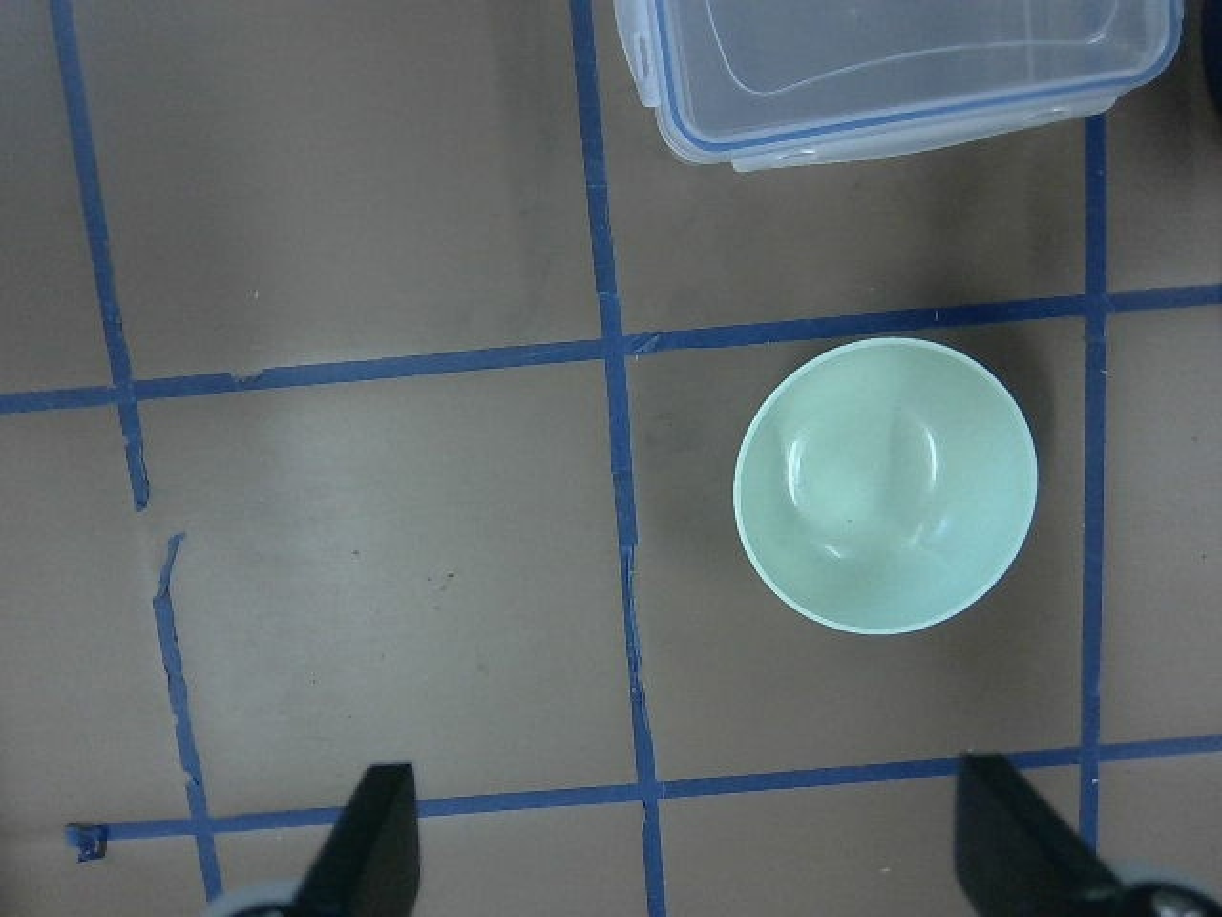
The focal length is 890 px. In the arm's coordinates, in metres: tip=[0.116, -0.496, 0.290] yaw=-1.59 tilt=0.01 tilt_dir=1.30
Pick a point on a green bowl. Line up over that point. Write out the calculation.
Green bowl: pixel (884, 476)
Spot straight below the gripper: (643, 507)
Error right in the picture: about 0.122 m
Error up in the picture: about 0.014 m
Picture right, in the arm's axes = (cos(yaw), sin(yaw)) = (cos(-1.59), sin(-1.59)) = (-0.019, -1.000)
Picture up, in the arm's axes = (-sin(yaw), cos(yaw)) = (1.000, -0.019)
Move = error right * picture right + error up * picture up = 0.122 * (-0.019, -1.000) + 0.014 * (1.000, -0.019) = (0.012, -0.122) m
Target = tip + move = (0.116, -0.496) + (0.012, -0.122) = (0.128, -0.618) m
Length of the move = sqrt(0.012^2 + (-0.122)^2) = 0.123 m
Already lined up (within 0.02 m)? 0.123 >= 0.02, so no
